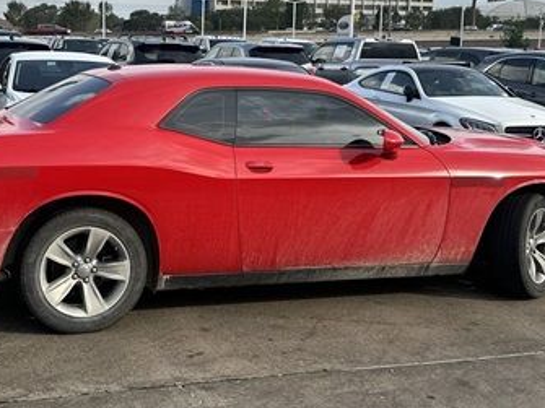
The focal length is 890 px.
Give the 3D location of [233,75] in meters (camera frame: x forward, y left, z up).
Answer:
(5.43, 0.24, 0.79)

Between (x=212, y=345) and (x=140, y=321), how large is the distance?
0.58m

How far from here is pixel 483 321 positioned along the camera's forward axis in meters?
5.60

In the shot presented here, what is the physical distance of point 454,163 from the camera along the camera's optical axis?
5.70 m

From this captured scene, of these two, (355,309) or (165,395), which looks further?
(355,309)

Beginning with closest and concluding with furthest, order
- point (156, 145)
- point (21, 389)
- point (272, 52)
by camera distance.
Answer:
1. point (21, 389)
2. point (156, 145)
3. point (272, 52)

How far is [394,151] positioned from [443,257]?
782 millimetres

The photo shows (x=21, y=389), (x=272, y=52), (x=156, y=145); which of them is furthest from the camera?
(x=272, y=52)

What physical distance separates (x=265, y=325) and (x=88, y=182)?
4.45 feet

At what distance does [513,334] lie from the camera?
539cm

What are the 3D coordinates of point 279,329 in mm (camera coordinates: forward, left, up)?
(5220, -35, -726)

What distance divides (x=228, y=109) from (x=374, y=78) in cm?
813

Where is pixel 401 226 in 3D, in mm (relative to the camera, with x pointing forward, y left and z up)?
(5545, -786, -137)

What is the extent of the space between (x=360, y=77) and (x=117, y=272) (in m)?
9.24

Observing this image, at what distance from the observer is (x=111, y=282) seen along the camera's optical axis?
16.4ft

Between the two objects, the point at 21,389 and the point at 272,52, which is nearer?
the point at 21,389

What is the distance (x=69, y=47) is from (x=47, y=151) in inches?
846

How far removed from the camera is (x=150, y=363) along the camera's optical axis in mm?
4614

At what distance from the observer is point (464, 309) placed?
5.81 meters

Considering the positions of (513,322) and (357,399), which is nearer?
(357,399)

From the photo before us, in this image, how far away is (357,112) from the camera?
559 centimetres

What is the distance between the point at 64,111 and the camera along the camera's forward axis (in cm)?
518

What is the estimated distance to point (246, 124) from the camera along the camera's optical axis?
5309mm
